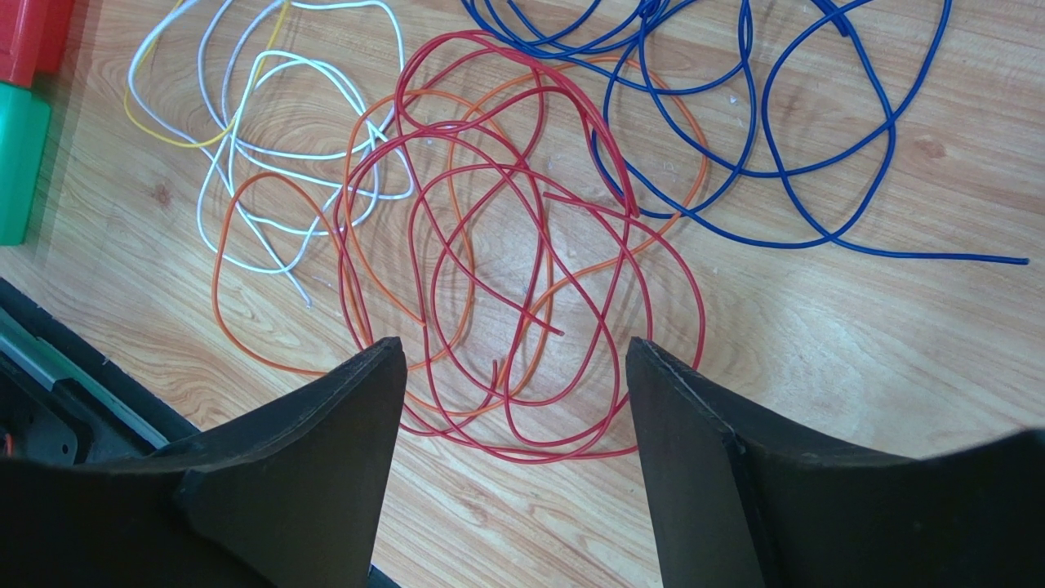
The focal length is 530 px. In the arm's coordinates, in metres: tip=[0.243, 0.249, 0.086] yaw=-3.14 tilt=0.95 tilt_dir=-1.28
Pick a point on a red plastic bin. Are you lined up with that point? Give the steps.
Red plastic bin: at (37, 42)
Where the gripper would land if it went straight down: (581, 335)
Error right in the picture ≈ -0.322 m
Error up in the picture ≈ 0.171 m
Picture right, in the arm's axes = (cos(yaw), sin(yaw)) = (cos(-3.14), sin(-3.14)) = (-1.000, -0.002)
Picture up, in the arm's axes = (-sin(yaw), cos(yaw)) = (0.002, -1.000)
Move = error right × picture right + error up × picture up = -0.322 × (-1.000, -0.002) + 0.171 × (0.002, -1.000) = (0.322, -0.170) m
Goal = tip + move = (0.243, 0.249) + (0.322, -0.170) = (0.565, 0.079) m
Distance to move = √(0.322² + (-0.170)²) = 0.364 m
Lined up (within 0.02 m)? 0.364 ≥ 0.02, so no
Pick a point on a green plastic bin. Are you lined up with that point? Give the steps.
Green plastic bin: at (30, 113)
Where the gripper would land if it went straight down: (581, 335)
Error right in the picture ≈ -0.347 m
Error up in the picture ≈ 0.135 m
Picture right, in the arm's axes = (cos(yaw), sin(yaw)) = (cos(-3.14), sin(-3.14)) = (-1.000, -0.002)
Picture up, in the arm's axes = (-sin(yaw), cos(yaw)) = (0.002, -1.000)
Move = error right × picture right + error up × picture up = -0.347 × (-1.000, -0.002) + 0.135 × (0.002, -1.000) = (0.347, -0.134) m
Goal = tip + move = (0.243, 0.249) + (0.347, -0.134) = (0.590, 0.115) m
Distance to move = √(0.347² + (-0.134)²) = 0.372 m
Lined up (within 0.02 m)? 0.372 ≥ 0.02, so no
